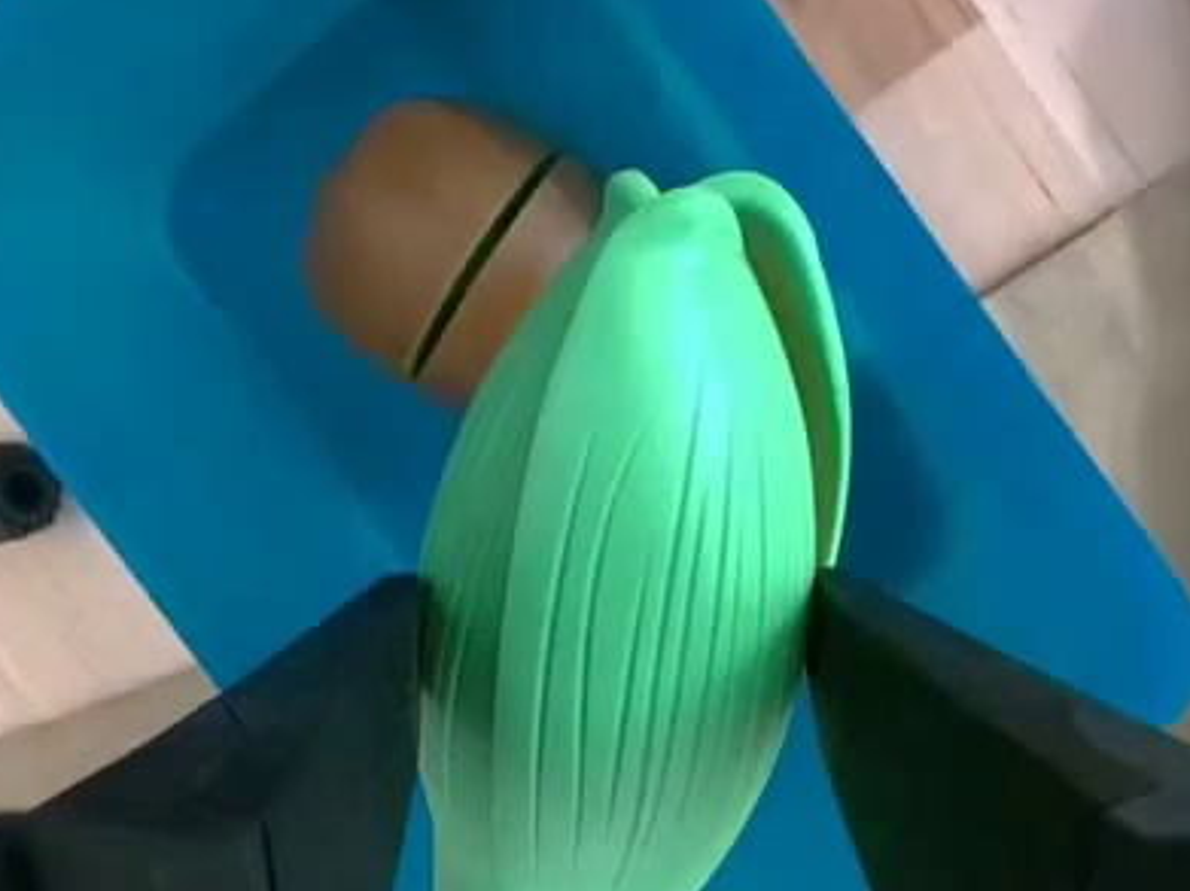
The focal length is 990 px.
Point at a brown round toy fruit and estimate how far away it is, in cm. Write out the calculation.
Pixel: (458, 205)
Edges: (357, 342), (511, 131)
Apparent span = sqrt((511 - 357)**2 + (342 - 131)**2) = 261 px
Actual span ~ 4.4 cm
Distance = focal length * actual span / apparent span = 990 * 4.4 / 261 = 16.7 cm
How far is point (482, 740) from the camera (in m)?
0.101
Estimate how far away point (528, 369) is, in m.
0.097
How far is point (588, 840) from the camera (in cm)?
10.2
